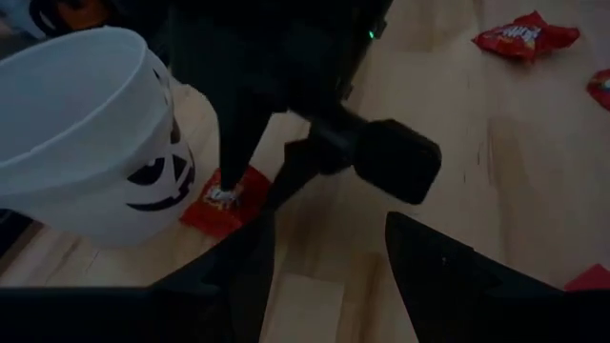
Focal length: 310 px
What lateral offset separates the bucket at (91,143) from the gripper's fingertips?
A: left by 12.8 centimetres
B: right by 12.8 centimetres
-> A: left by 12.8 centimetres
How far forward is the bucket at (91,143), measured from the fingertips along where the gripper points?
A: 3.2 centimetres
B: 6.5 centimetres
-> B: 6.5 centimetres
